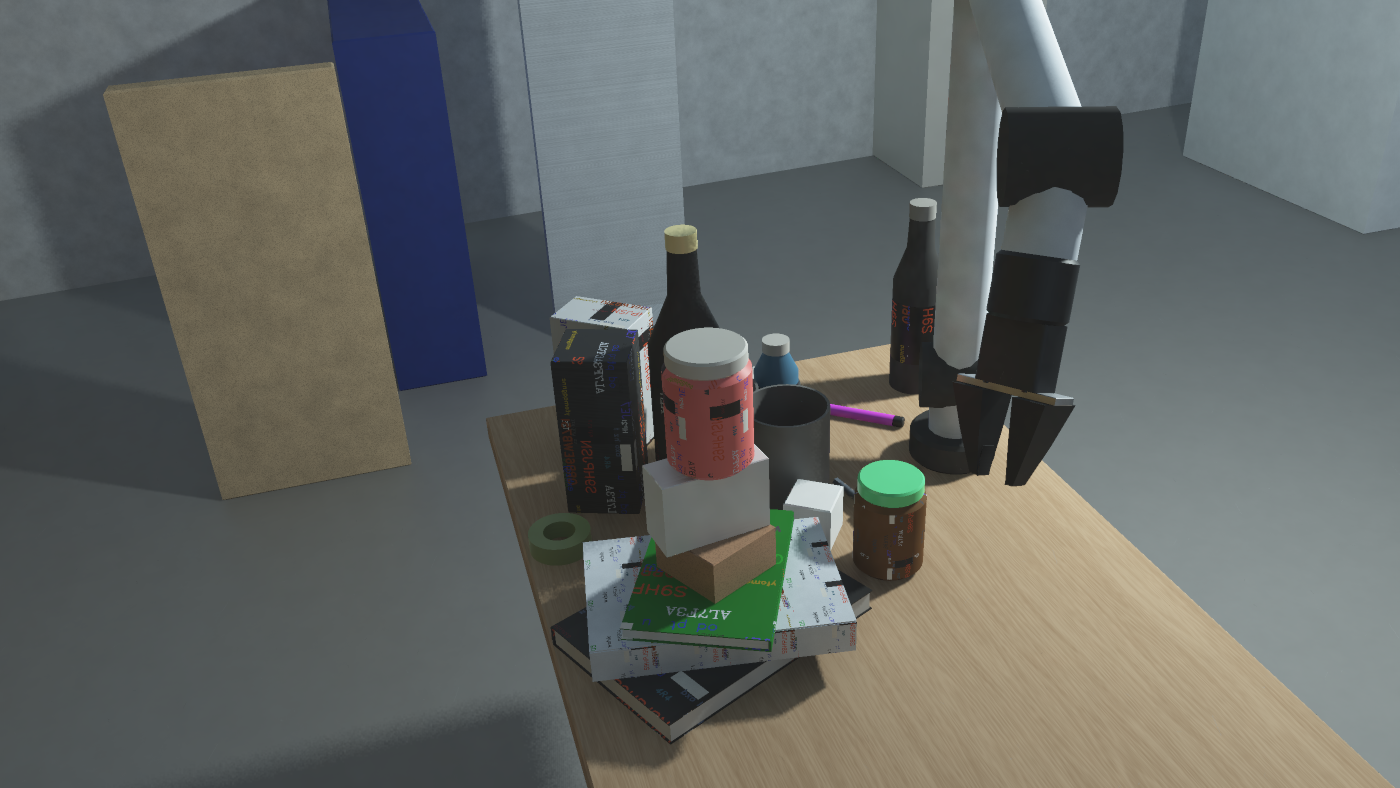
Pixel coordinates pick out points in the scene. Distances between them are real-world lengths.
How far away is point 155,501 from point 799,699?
1.855 m

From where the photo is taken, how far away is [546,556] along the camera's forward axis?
1.117 meters

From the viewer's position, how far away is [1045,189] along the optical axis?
0.805 meters

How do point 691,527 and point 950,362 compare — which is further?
point 950,362

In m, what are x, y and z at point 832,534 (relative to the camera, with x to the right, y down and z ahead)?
(0.128, 0.136, 1.117)

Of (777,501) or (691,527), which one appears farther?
(777,501)

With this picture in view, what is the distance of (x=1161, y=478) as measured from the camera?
2278 mm

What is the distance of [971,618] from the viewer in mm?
1026

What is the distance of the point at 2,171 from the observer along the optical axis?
3.180m

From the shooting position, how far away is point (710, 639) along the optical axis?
929 mm

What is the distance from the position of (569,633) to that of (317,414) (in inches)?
58.67

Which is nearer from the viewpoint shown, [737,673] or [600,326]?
[737,673]

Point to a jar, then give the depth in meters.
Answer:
(889,520), 1.037 meters

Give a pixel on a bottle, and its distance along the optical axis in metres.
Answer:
(914,297), 1.323 metres

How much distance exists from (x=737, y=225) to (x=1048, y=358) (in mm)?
2819

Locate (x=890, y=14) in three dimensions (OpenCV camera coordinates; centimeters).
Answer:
(63.0, -125.5, 381.0)

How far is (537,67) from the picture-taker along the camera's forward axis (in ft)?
8.585

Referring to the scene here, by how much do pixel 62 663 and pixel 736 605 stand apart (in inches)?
59.23

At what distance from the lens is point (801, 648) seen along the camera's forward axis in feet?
3.141
